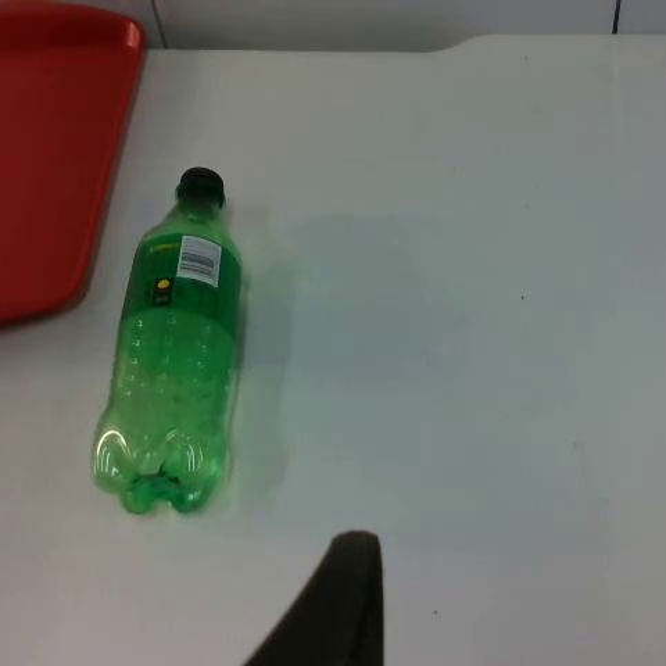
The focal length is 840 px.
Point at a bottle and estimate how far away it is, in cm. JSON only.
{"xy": [175, 362], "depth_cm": 44.2}
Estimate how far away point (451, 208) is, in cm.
59.0
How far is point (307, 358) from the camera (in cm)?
50.9
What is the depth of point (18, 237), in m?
0.585
